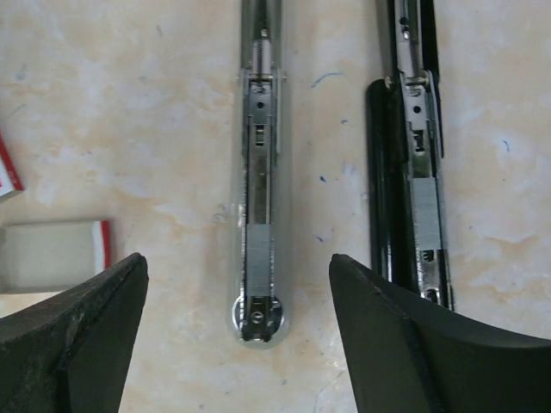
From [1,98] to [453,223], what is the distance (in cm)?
28.2

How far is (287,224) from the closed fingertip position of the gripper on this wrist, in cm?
7.1

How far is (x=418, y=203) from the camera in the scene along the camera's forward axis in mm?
184

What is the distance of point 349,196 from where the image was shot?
21.6 cm

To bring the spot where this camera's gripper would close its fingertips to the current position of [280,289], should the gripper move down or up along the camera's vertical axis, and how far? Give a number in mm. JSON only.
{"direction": "down", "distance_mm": 26}

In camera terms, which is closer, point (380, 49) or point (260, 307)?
point (260, 307)

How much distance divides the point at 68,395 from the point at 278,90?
0.16 m

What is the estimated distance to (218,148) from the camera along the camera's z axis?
0.714 ft

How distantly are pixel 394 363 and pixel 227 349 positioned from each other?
0.476 feet

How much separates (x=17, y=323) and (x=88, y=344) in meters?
0.02

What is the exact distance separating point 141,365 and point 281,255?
0.11 m

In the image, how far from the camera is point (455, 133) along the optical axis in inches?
8.51

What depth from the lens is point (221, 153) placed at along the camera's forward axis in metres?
0.22

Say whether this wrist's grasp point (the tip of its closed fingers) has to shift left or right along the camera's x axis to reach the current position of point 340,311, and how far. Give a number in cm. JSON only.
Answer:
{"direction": "right", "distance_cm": 3.7}

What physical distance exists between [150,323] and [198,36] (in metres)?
0.17

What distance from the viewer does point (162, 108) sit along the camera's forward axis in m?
0.22

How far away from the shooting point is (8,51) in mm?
221

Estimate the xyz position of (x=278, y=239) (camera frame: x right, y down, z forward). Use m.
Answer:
(0.001, 0.019, 0.212)

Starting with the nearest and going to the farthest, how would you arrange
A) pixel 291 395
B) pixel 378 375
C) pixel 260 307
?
1. pixel 378 375
2. pixel 260 307
3. pixel 291 395

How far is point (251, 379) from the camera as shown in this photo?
0.700ft

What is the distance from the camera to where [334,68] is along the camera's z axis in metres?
0.22

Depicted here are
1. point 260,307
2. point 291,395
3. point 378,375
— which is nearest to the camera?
point 378,375

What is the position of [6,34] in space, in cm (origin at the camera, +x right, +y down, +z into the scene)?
(-16.9, -10.8, 22.2)

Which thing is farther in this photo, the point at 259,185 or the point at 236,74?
the point at 236,74

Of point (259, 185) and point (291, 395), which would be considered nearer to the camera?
point (259, 185)

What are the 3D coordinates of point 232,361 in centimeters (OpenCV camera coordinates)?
(-2.5, 9.0, 21.4)

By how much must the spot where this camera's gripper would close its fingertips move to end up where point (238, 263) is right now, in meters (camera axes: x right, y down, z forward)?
(-0.008, 0.012, 0.067)
